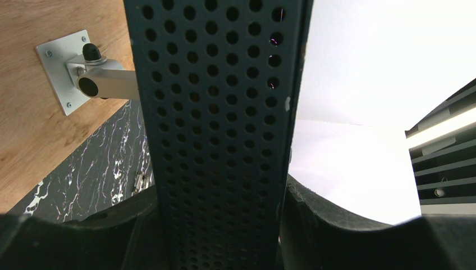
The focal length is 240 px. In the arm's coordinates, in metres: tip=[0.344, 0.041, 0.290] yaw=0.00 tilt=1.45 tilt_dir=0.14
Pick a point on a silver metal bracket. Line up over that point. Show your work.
Silver metal bracket: pixel (58, 50)
Spot straight below the gripper: left of the picture
Gap right in the picture ≈ 0.194 m
Gap up in the picture ≈ -0.021 m
Picture right, in the arm's axes = (cos(yaw), sin(yaw)) = (cos(0.00), sin(0.00)) = (1.000, 0.000)
Picture up, in the arm's axes = (-sin(yaw), cos(yaw)) = (0.000, 1.000)
Move = gap right × picture right + gap up × picture up = 0.194 × (1.000, 0.000) + (-0.021) × (0.000, 1.000) = (0.194, -0.021) m
New position = tip + move = (0.344, 0.041) + (0.194, -0.021) = (0.538, 0.020) m
Length of the move = √(0.194² + (-0.021)²) = 0.195 m
Lined up before moving (within 0.02 m)? 0.195 ≥ 0.02, so no
